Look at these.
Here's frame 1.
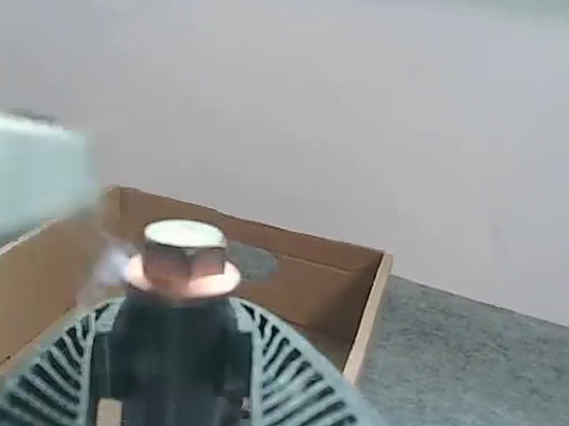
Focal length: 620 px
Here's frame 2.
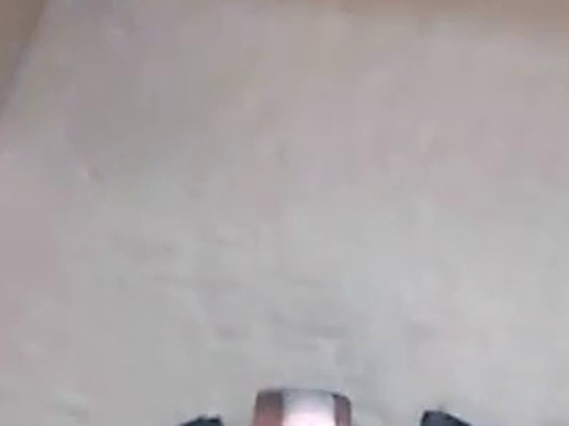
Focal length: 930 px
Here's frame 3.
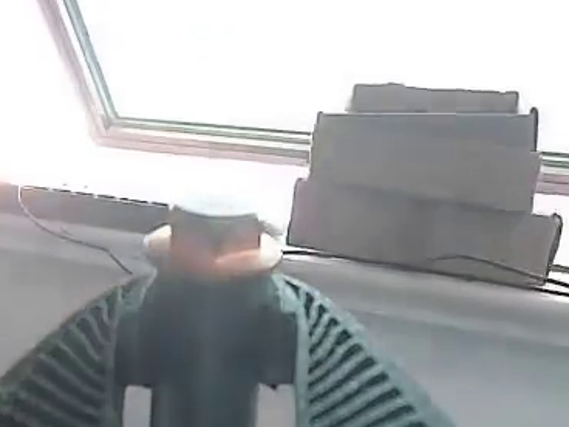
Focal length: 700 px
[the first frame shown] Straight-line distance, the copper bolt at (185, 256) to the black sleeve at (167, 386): 24 mm.
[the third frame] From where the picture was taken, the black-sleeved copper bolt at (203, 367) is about 120 mm away.
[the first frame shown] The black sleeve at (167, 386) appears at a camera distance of 113 mm.
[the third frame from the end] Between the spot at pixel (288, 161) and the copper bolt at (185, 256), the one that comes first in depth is the copper bolt at (185, 256).
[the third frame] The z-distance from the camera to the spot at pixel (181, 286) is 118 mm.
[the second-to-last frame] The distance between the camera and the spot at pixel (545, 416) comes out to 153 mm.
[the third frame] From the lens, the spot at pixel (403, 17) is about 714 mm away.
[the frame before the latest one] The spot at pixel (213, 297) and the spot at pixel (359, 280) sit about 28 mm from each other.
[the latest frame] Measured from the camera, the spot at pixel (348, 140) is 487 mm away.
